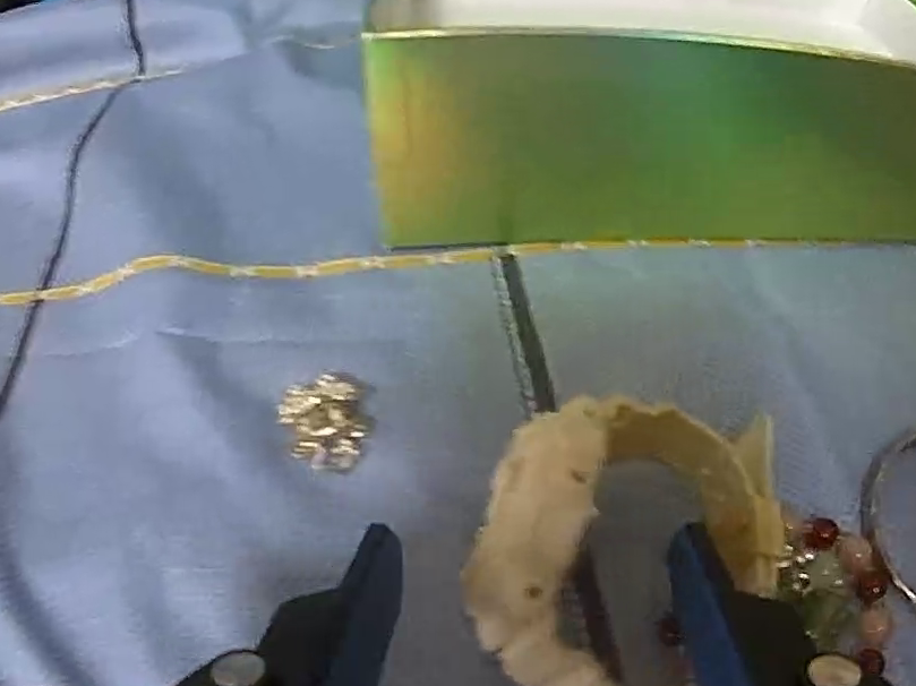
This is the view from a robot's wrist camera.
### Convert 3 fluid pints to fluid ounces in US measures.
Three US pints equal 48 US fluid ounces.

### Not the pixel distance, the real one: how far is the silver brooch at (330,420) from the blue cloth at (80,437)?
approx. 7.5 centimetres

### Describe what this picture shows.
A gripper with blue-tipped jaws is over a blue cloth with a cream-coloured curved band, a small shiny ornament, some beads and a shiny green box on it.

### Can the hand, opened 6 centimetres, get around the silver brooch at (330,420)? (Y/N)
Y

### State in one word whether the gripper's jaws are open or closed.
Open

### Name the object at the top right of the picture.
A shiny green box

